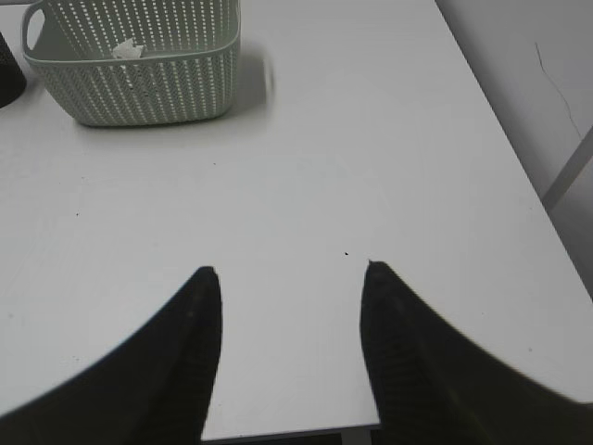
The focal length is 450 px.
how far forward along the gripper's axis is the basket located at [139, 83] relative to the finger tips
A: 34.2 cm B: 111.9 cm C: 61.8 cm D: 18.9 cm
A

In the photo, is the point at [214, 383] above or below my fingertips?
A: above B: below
B

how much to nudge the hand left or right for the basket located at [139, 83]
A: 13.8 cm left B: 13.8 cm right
A

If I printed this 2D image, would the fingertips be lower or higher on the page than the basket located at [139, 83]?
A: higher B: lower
B

